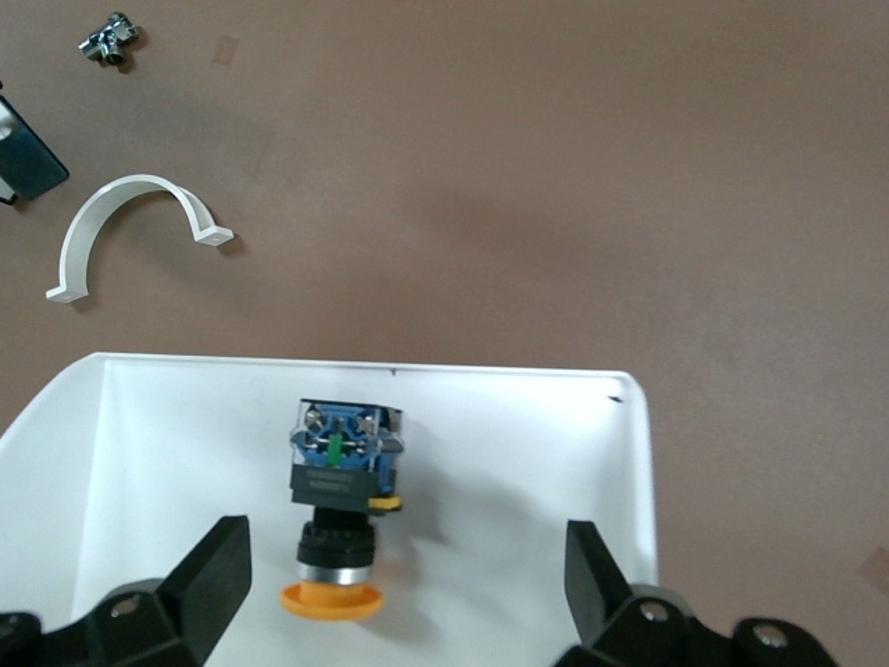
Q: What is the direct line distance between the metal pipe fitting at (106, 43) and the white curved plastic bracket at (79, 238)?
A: 20.7cm
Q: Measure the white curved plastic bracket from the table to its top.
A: 2.1cm
